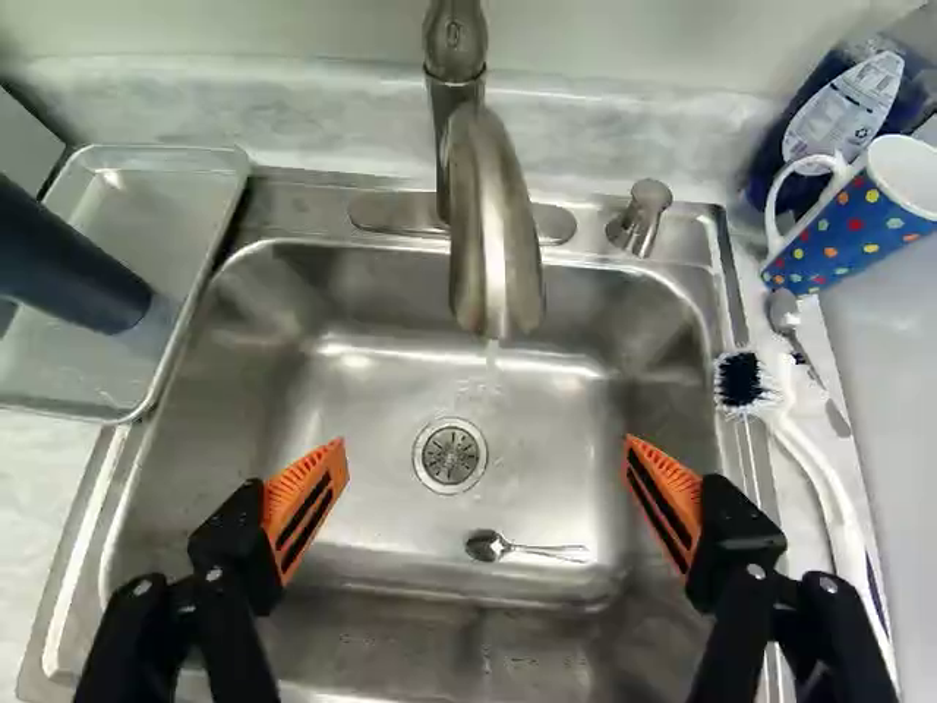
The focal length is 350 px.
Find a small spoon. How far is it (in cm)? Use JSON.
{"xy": [527, 549], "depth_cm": 48.1}
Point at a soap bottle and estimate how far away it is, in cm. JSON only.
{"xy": [848, 110], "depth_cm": 28.0}
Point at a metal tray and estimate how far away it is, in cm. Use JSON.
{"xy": [199, 205], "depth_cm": 40.4}
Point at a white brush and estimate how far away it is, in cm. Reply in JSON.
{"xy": [811, 453], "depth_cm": 30.9}
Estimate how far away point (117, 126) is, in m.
0.41
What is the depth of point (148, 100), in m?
0.38
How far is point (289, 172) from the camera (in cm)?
42.8
